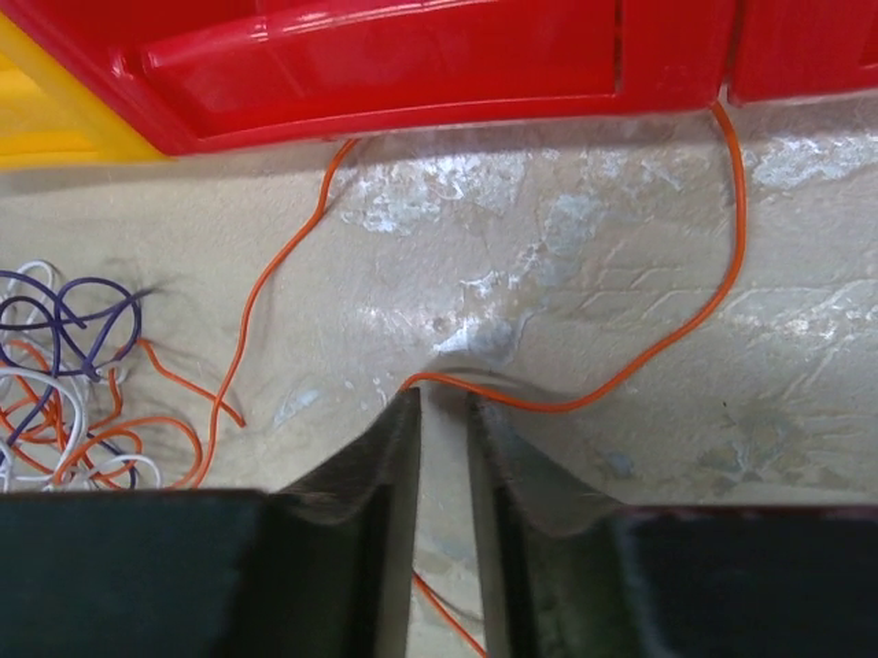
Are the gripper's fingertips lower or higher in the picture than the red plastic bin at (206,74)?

lower

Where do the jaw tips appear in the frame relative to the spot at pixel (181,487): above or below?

above

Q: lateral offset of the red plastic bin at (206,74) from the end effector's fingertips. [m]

left by 0.046 m

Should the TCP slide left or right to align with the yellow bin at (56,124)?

left

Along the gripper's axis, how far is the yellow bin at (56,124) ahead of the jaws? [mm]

around 36 mm

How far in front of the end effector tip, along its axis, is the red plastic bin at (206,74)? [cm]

around 2.4 cm

